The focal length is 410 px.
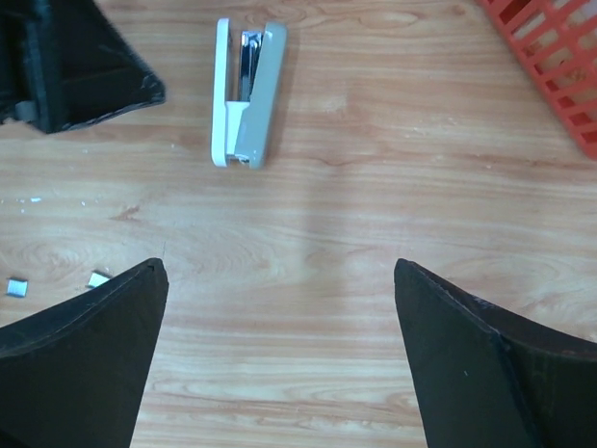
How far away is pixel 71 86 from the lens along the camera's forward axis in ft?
0.648

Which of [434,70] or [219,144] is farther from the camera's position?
[434,70]

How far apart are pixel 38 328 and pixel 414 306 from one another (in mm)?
100

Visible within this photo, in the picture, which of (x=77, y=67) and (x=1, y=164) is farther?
(x=1, y=164)

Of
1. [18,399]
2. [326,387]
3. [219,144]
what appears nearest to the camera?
[18,399]

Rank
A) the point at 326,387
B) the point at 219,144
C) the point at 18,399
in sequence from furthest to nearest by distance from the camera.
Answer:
the point at 326,387 > the point at 219,144 > the point at 18,399

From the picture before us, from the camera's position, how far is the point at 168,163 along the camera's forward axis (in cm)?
31.1

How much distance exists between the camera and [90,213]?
1.018ft

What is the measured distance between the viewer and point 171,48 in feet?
1.027

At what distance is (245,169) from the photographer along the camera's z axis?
0.311m

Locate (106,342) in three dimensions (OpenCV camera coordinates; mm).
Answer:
(-46, 29, 98)

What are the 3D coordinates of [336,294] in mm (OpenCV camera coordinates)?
(28, 52, 310)

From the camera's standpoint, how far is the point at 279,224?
0.311 meters

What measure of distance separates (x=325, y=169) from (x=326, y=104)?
0.161 feet

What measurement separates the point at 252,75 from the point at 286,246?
4.95 inches

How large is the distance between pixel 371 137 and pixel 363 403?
198mm

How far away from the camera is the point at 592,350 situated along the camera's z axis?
0.073 meters

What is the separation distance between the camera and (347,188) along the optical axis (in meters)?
0.311

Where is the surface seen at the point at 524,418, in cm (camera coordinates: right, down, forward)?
(3.8, 3.3, 7.1)

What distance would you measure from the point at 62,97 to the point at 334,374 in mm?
250

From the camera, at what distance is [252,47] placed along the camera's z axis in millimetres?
293

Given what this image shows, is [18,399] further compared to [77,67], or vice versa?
[77,67]

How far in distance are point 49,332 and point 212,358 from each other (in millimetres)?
241
